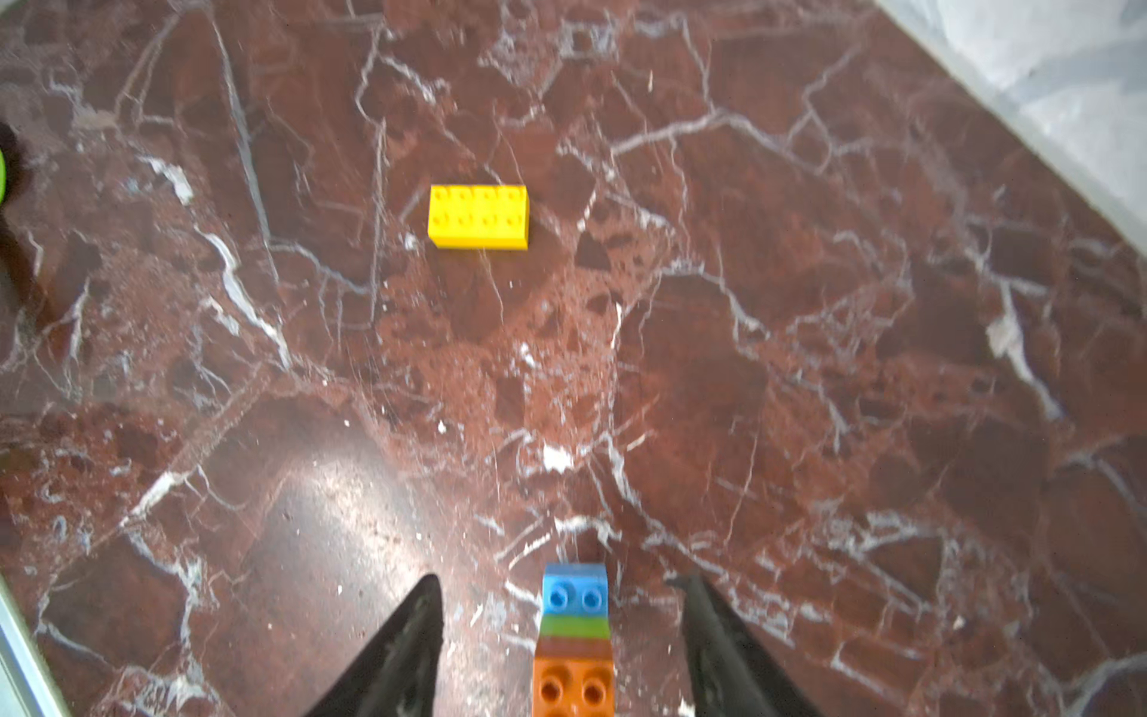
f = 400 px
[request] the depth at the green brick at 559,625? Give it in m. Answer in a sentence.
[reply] From where the picture was taken, the green brick at 559,625 is about 0.184 m away.
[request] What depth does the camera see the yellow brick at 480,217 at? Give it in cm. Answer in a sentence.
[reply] From where the picture was taken, the yellow brick at 480,217 is about 26.5 cm away.
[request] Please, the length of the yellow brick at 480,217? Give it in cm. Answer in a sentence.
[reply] The length of the yellow brick at 480,217 is about 6.5 cm.
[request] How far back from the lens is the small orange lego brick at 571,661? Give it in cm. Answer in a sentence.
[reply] Along the camera's viewing axis, the small orange lego brick at 571,661 is 16.0 cm out.
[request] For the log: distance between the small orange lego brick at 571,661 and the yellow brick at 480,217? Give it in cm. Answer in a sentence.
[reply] In the real scene, the small orange lego brick at 571,661 and the yellow brick at 480,217 are separated by 23.1 cm, point to point.
